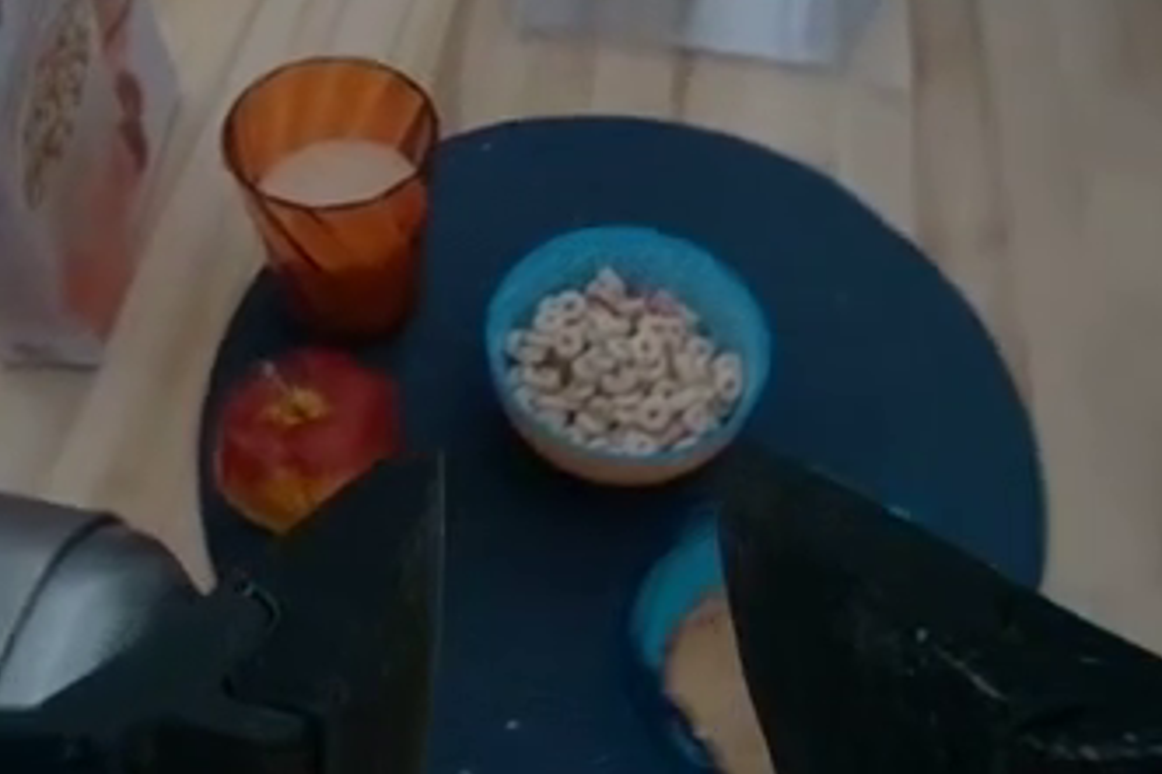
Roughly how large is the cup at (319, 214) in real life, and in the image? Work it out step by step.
Actual span ~ 12.2 cm
Edge pixels: (304, 323), (341, 59)
Span in the image = sqrt((341 - 304)**2 + (323 - 59)**2) = 267 px
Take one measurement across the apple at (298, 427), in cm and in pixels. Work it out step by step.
Actual span ~ 7.4 cm
Edge pixels: (219, 485), (374, 372)
Span in the image = sqrt((374 - 219)**2 + (485 - 372)**2) = 192 px
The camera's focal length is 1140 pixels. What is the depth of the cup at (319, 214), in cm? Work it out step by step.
Distance = focal length * actual span / span in the image = 1140 * 12.2 / 267 = 52.1 cm
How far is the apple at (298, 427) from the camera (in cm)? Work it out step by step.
Distance = focal length * actual span / span in the image = 1140 * 7.4 / 192 = 43.9 cm
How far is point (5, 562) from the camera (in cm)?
28.5
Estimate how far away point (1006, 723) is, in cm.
6.0
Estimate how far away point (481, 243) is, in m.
0.584
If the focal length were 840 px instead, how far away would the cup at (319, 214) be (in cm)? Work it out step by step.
Distance = focal length * actual span / span in the image = 840 * 12.2 / 267 = 38.4 cm
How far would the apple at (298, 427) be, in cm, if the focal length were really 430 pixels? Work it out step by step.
Distance = focal length * actual span / span in the image = 430 * 7.4 / 192 = 16.6 cm
